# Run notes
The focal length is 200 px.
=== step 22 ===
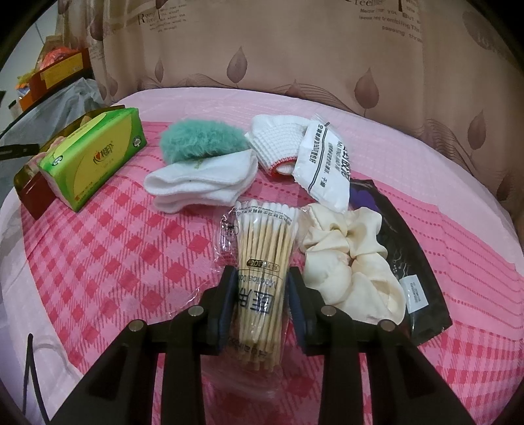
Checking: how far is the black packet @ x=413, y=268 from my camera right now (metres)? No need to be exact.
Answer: approx. 0.11m
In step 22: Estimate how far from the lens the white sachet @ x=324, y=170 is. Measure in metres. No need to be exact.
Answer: approx. 0.15m
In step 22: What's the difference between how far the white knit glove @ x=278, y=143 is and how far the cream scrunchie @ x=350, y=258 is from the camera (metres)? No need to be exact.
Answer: approx. 0.06m
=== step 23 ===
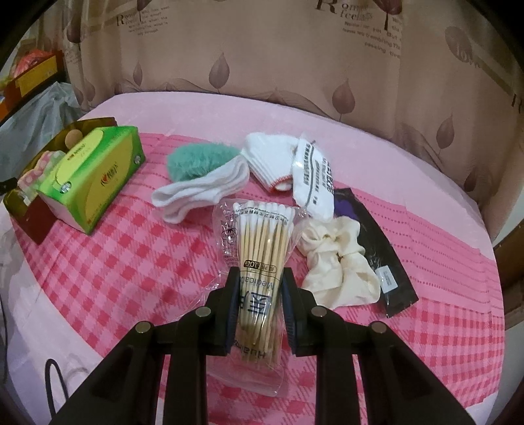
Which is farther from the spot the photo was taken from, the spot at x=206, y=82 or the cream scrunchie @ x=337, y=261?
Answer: the spot at x=206, y=82
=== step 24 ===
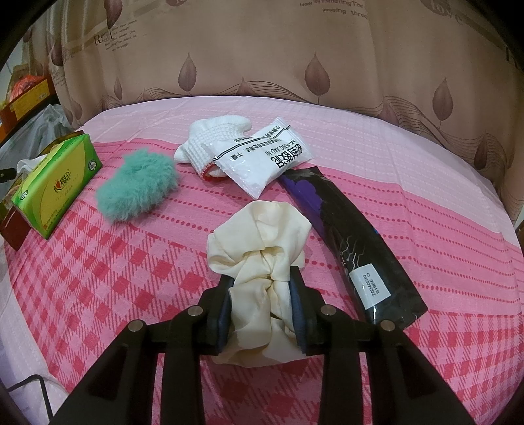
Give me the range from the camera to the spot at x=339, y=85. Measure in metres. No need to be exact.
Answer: approx. 0.28m
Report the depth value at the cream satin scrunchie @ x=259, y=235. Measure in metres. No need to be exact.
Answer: approx. 0.11m
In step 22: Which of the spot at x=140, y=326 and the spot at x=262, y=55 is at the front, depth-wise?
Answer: the spot at x=140, y=326
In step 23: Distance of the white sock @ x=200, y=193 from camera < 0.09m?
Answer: no
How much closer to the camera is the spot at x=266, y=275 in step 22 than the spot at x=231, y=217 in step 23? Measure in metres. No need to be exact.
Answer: 0.03m
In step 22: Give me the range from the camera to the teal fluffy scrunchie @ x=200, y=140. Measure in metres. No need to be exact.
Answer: approx. 0.15m
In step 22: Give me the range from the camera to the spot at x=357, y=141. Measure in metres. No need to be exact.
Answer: approx. 0.25m
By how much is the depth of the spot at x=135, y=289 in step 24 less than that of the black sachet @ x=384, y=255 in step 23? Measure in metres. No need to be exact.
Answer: 0.06m
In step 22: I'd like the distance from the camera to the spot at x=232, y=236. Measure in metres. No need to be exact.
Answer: approx. 0.14m
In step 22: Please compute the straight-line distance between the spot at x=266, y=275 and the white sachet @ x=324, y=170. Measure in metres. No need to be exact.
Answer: approx. 0.10m
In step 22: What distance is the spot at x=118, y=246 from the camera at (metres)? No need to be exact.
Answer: approx. 0.13m
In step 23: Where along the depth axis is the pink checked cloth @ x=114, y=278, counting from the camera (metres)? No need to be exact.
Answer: approx. 0.15m
